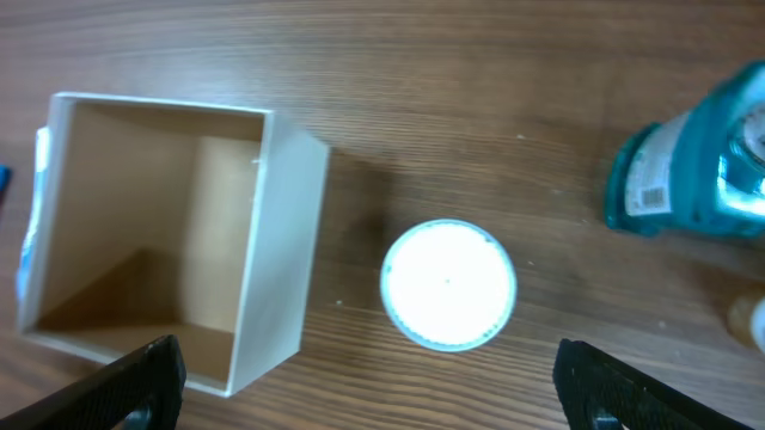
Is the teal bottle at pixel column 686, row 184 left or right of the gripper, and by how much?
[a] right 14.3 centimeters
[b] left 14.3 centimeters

[a]

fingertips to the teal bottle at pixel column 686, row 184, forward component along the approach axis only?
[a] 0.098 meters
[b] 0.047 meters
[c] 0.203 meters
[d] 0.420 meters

[a]

